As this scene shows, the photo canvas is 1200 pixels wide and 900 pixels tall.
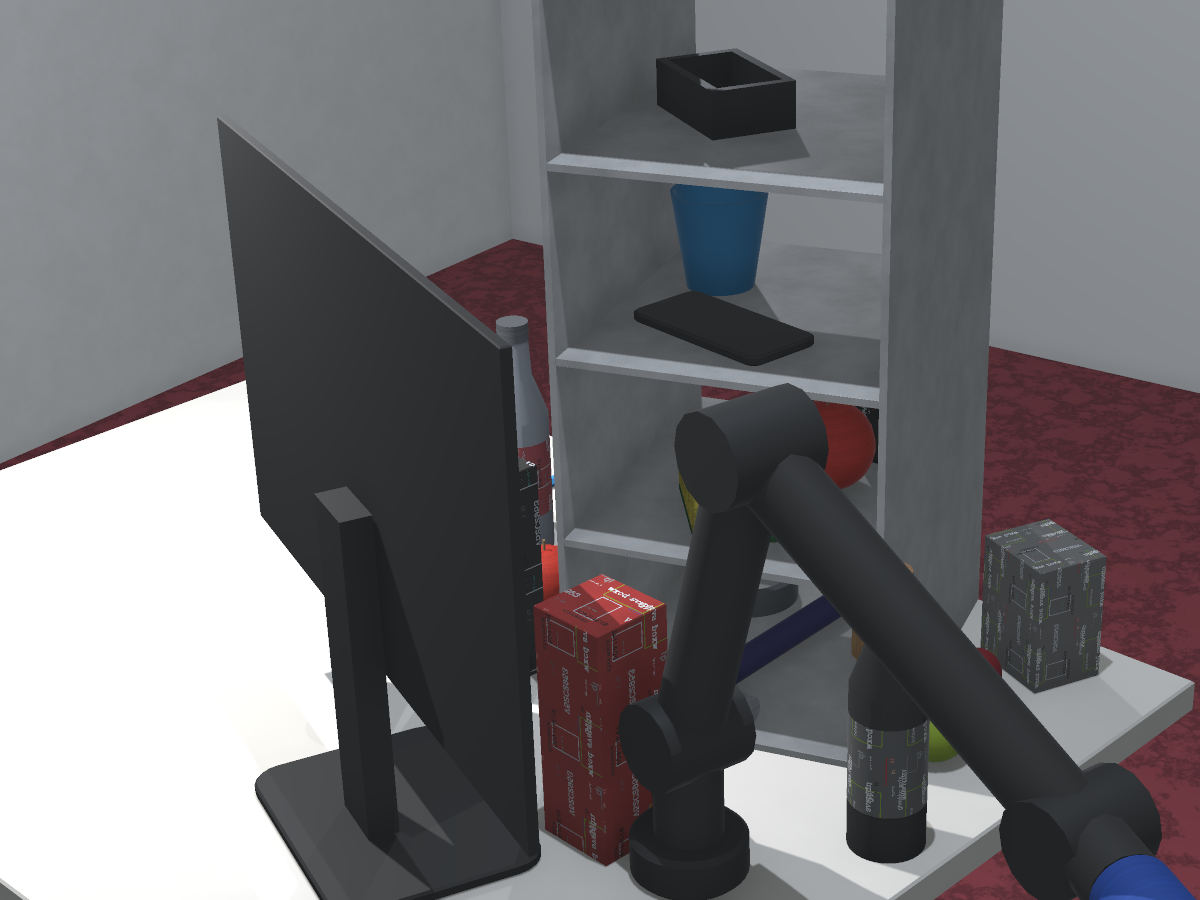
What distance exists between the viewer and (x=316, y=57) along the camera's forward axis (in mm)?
5020

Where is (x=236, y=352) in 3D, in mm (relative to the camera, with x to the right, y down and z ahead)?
(-833, -223, 5032)

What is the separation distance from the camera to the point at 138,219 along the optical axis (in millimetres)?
4704

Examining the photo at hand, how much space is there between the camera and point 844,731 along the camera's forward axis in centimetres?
179.5

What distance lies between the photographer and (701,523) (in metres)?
1.452

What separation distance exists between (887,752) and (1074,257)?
10.866 feet

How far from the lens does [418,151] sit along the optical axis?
17.627 feet

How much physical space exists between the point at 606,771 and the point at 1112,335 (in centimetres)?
336.3

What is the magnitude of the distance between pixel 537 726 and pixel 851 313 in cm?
42.9

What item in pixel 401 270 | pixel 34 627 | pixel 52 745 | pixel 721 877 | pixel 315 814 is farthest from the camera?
pixel 34 627

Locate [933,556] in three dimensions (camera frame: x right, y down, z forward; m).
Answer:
(0.276, 0.088, 1.817)

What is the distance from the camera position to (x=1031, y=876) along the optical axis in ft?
4.511

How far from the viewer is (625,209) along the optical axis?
5.917 ft

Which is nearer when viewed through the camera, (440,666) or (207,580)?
(440,666)

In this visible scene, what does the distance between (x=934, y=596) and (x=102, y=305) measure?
3169 mm

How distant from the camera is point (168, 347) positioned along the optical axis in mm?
4859
